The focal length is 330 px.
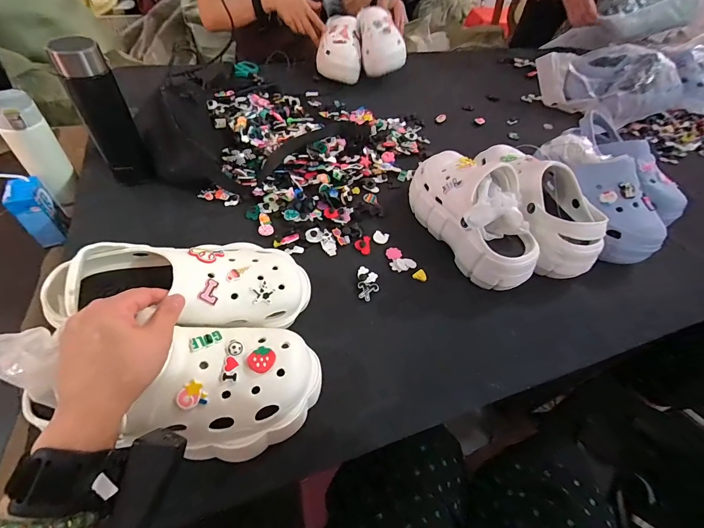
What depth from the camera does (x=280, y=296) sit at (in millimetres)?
381

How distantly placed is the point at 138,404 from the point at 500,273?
0.44 meters

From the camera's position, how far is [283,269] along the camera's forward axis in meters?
0.40

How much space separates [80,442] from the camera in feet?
0.72

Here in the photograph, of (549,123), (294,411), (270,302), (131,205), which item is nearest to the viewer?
(294,411)

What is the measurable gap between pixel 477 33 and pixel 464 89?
1.276ft

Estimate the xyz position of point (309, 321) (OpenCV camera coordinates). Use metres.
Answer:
(-0.062, 0.083, 0.484)

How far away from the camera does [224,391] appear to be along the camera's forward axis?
12.37 inches

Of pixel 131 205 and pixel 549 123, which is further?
pixel 549 123

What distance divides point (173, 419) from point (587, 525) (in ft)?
1.75

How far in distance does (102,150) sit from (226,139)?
227mm

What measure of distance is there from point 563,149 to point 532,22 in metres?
0.86

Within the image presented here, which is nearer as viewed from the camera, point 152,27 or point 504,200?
point 504,200

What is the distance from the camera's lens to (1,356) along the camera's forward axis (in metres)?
0.27

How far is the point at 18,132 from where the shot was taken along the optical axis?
538 mm

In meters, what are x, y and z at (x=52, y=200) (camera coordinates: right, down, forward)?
(-0.547, -0.115, 0.613)

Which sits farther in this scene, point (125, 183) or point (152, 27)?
point (152, 27)

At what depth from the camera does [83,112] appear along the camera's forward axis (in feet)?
1.61

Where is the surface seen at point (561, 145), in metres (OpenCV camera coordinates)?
(0.360, -0.204, 0.576)

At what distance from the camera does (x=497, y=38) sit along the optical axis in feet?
3.96

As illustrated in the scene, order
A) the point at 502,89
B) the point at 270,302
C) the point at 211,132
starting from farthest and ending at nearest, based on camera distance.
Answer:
the point at 502,89 > the point at 211,132 > the point at 270,302

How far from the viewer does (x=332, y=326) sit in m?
0.47

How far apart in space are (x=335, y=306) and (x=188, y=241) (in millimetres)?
259
